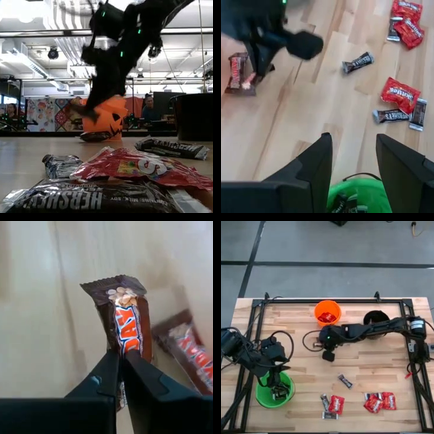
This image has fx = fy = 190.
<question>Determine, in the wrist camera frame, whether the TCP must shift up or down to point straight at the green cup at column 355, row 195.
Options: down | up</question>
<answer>down</answer>
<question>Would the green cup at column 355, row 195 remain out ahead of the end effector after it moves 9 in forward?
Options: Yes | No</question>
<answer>No</answer>
